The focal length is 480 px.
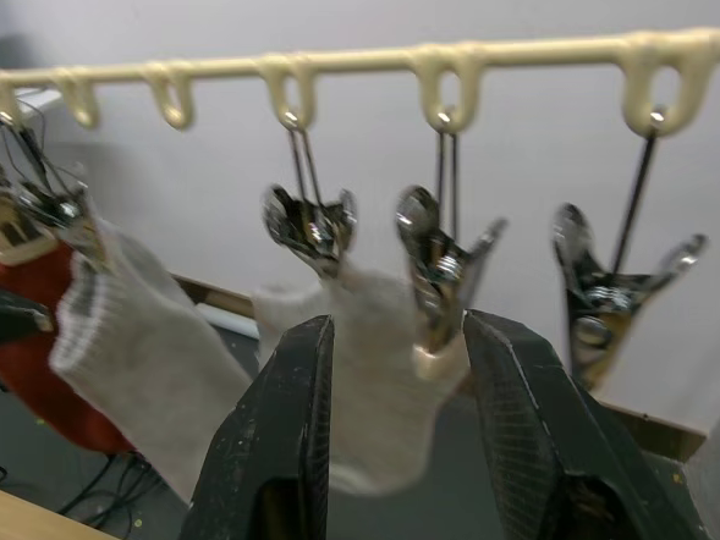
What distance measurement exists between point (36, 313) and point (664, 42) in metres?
0.218

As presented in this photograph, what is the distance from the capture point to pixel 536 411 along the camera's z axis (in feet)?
0.219

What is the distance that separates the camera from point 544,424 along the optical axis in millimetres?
65

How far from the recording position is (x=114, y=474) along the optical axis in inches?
37.94

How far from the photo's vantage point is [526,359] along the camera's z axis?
76 millimetres

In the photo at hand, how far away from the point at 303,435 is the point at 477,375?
0.044m

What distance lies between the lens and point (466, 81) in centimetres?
19.4

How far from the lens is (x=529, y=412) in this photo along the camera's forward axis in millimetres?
68

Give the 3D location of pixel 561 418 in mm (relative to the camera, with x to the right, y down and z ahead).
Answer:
(28, 21, 66)

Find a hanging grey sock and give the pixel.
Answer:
(374, 383)

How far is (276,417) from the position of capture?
2.67 inches

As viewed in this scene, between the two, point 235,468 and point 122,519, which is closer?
point 235,468

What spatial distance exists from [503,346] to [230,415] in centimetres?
4.6

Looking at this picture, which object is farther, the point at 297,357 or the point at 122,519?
the point at 122,519

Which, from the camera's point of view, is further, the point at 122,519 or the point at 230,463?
the point at 122,519

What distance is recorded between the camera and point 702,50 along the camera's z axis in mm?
156

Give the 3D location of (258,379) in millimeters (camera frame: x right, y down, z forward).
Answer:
(-16, 18, 76)

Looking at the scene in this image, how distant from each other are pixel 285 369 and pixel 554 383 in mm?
42
